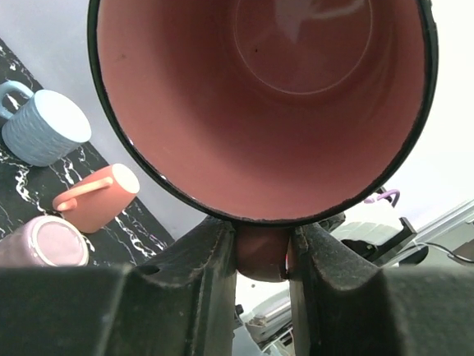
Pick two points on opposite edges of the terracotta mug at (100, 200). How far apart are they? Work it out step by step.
True size ≈ 8.0 cm
Edge pixels: (85, 178), (113, 219)
Apparent size = √((113 − 85)² + (219 − 178)²) = 50 px
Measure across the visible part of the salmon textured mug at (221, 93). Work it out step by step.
True size ≈ 8.7 cm
Edge pixels: (98, 93), (433, 93)
Apparent size = 433 − 98 = 335 px
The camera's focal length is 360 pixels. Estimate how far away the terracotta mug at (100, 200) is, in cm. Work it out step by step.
Distance from the camera = focal length × true size ÷ apparent size = 360 × 8.0 ÷ 50 = 57.6 cm
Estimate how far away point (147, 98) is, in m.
0.11
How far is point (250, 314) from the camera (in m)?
0.54
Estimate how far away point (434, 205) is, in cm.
81.6
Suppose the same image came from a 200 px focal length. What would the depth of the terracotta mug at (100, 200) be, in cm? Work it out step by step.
Distance from the camera = focal length × true size ÷ apparent size = 200 × 8.0 ÷ 50 = 32.0 cm
